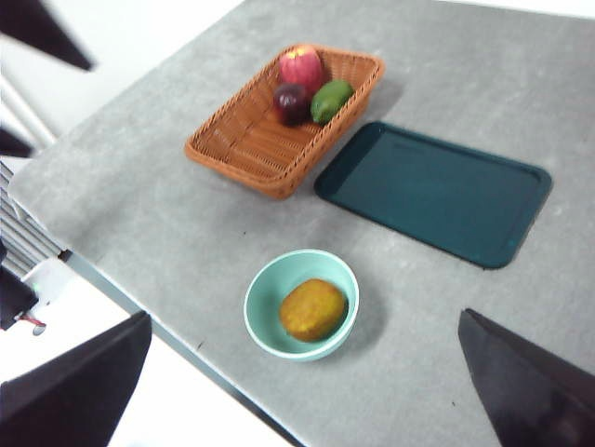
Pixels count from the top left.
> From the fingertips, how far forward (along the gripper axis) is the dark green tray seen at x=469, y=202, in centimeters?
About 38.7 centimeters.
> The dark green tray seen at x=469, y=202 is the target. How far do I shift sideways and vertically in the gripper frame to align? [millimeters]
Right 203 millimeters and down 93 millimeters.
